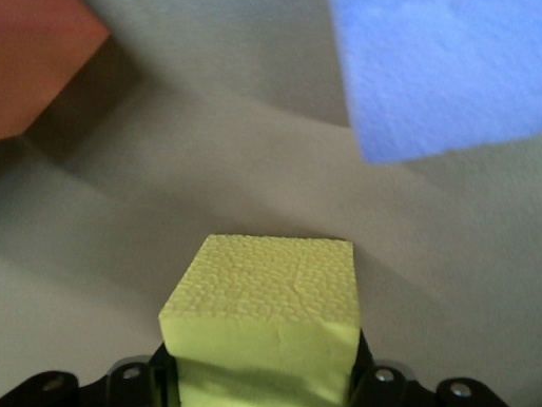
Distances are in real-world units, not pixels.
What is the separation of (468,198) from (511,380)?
9.1cm

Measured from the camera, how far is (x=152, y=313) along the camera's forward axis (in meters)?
0.195

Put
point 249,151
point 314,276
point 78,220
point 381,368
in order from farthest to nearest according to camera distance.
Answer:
point 78,220
point 249,151
point 314,276
point 381,368

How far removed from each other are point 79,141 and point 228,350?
0.107 meters

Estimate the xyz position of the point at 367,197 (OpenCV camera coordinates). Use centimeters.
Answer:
(3.8, -0.2, 16.0)

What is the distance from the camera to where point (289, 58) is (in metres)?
0.147

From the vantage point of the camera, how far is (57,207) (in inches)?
7.22

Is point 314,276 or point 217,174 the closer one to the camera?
point 314,276

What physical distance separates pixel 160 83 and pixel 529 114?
134 mm

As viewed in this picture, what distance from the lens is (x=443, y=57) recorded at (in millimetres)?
131

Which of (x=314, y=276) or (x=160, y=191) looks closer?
(x=314, y=276)

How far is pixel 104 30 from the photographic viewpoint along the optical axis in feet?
0.500

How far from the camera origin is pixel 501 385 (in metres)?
0.180

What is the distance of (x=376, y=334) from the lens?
18.0cm

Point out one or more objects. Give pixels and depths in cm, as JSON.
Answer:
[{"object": "yellow block", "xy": [267, 302], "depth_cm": 12.6}, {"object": "purple block", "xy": [482, 44], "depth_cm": 12.8}]

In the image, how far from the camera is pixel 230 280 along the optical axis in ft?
0.456

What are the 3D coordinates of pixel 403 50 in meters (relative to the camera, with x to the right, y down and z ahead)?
(0.044, -0.051, 0.133)

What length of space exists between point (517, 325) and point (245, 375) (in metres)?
0.120
